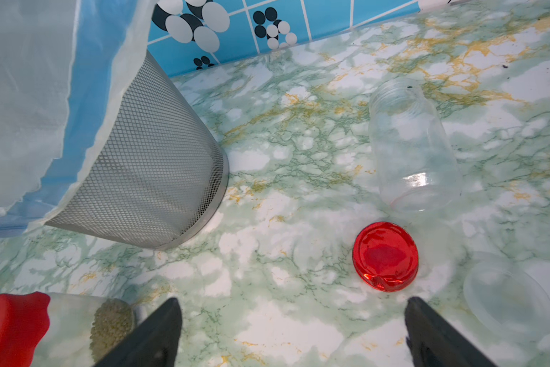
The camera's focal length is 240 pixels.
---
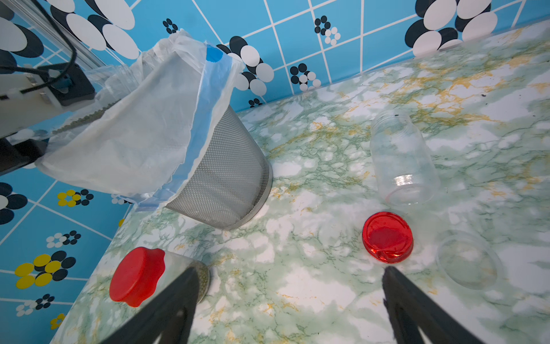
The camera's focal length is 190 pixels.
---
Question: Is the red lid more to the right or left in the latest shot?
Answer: left

